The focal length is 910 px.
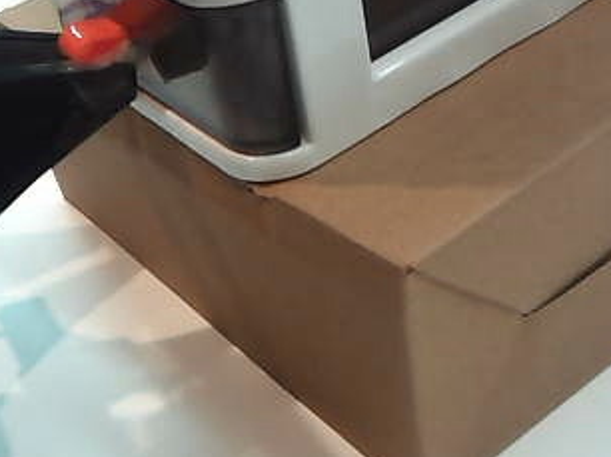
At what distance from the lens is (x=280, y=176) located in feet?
0.79

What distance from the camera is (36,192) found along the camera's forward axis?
0.42m

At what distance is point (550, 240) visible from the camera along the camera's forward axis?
0.24m

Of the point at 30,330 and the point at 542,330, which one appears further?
the point at 30,330

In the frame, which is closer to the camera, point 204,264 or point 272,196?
point 272,196

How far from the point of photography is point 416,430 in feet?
0.80

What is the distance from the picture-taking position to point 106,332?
33.8 centimetres

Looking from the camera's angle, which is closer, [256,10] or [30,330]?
[256,10]

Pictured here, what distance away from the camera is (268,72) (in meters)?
0.22

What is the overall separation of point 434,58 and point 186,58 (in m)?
0.07

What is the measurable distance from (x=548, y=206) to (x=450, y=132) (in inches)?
1.25

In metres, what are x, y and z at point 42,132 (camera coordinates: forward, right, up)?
(0.248, -0.073, 0.027)

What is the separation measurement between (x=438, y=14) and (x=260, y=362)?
0.414 ft

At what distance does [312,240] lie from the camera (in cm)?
23.6

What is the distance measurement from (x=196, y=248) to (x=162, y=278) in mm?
53

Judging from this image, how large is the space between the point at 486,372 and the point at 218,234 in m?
0.09

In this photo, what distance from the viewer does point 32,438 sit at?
0.30m

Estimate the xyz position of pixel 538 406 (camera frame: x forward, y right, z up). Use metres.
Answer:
(0.274, 0.067, -0.052)

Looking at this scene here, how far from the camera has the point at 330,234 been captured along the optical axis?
0.23 metres

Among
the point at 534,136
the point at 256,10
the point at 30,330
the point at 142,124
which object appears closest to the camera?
the point at 256,10

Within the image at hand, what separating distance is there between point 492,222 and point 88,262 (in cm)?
20.4

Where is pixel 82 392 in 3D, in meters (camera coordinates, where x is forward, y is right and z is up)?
(0.316, -0.079, -0.059)

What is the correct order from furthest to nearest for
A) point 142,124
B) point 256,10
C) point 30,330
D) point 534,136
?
point 30,330 → point 142,124 → point 534,136 → point 256,10
